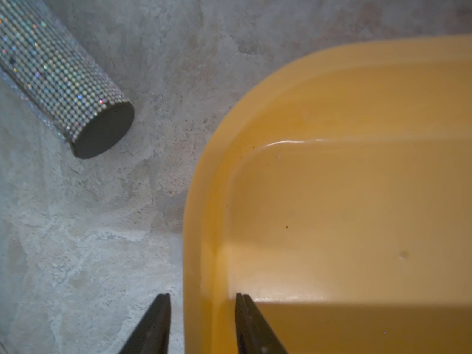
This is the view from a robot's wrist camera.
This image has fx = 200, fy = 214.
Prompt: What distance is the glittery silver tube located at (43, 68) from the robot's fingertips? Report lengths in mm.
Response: Around 119mm, I'd say.

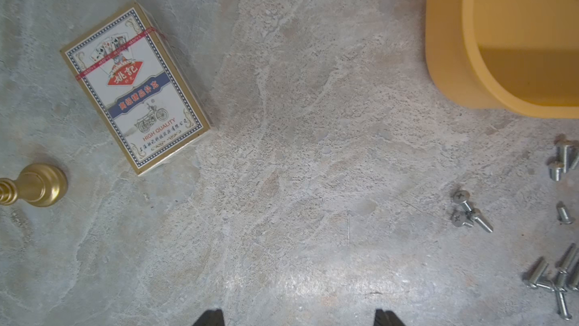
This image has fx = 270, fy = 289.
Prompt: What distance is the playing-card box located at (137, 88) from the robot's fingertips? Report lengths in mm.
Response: Around 162mm, I'd say.

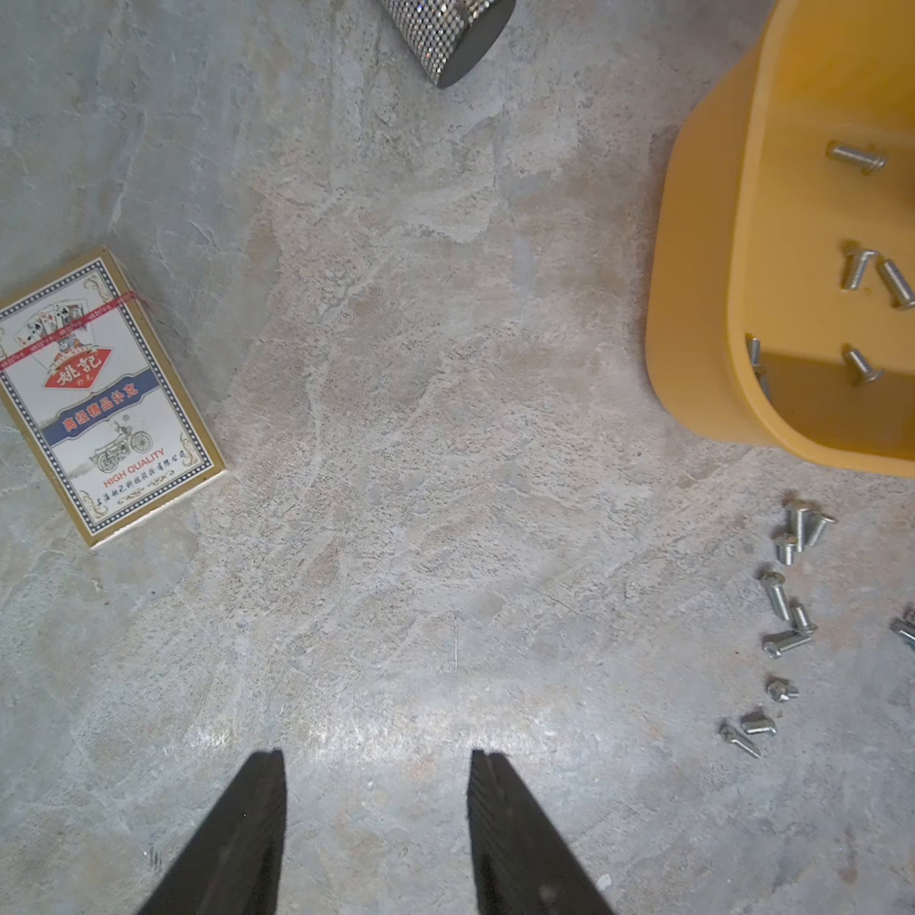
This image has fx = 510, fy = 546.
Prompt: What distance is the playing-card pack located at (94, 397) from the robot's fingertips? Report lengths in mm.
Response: Around 158mm, I'd say.

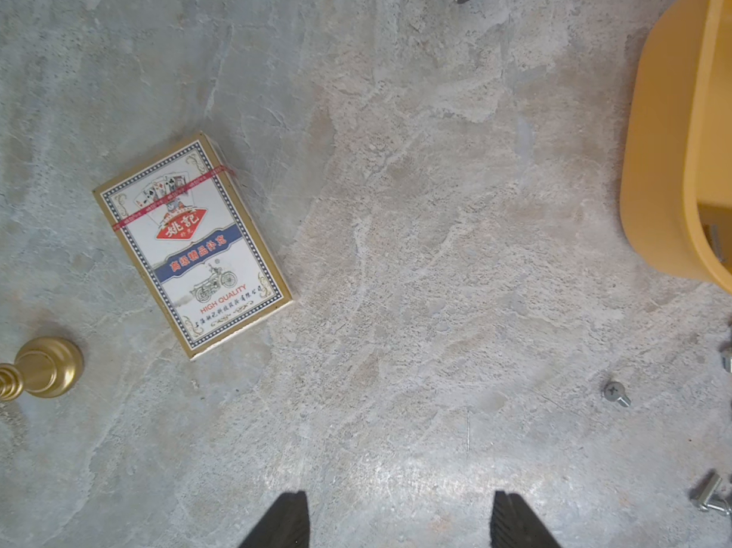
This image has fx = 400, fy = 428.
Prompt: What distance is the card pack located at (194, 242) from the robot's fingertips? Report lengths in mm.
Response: Around 153mm, I'd say.

